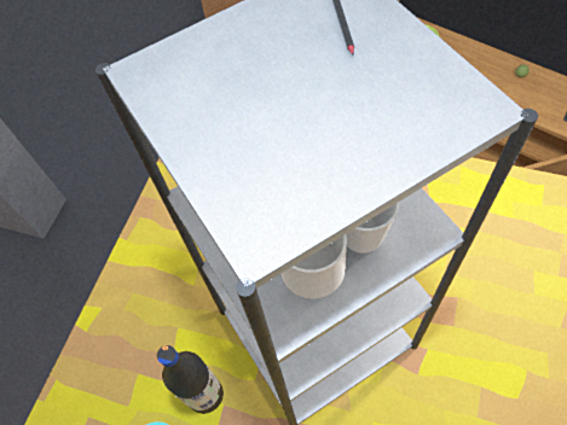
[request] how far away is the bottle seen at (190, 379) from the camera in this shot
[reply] About 35.0 inches.
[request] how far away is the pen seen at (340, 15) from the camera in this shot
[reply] About 21.8 inches.
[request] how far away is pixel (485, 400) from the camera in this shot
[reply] About 40.9 inches.
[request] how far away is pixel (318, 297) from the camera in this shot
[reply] About 25.8 inches.
